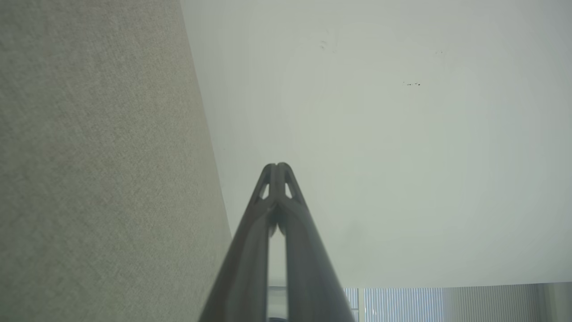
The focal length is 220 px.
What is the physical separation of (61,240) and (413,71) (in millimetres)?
687

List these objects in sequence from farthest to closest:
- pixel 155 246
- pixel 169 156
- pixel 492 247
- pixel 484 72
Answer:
pixel 492 247 → pixel 484 72 → pixel 169 156 → pixel 155 246

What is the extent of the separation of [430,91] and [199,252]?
0.663 meters

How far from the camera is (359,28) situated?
0.499m

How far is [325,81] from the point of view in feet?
1.864

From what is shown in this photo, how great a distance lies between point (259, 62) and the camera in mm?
543

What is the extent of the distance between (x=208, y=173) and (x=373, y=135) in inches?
19.74

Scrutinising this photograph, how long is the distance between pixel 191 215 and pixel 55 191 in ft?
0.609

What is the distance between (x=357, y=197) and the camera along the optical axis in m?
0.803

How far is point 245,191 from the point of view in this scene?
2.579ft

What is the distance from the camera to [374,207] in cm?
83.0

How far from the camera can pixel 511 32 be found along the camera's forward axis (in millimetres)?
490

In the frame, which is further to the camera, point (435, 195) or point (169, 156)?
point (435, 195)

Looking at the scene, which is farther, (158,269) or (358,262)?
(358,262)

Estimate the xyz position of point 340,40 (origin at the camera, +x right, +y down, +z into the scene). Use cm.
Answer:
(13.1, -27.1, 51.5)

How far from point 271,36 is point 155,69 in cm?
36.3

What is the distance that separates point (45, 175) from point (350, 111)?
607mm

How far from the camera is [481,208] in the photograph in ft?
2.698

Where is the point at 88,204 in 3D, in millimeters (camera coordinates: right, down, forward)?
(-135, 34, 144)

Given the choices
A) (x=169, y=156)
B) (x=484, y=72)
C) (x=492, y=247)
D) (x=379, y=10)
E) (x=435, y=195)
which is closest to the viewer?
(x=169, y=156)

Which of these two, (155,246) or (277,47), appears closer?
(155,246)

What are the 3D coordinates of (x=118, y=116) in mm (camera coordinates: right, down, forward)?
(-132, -30, 170)

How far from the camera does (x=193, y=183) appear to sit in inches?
11.90
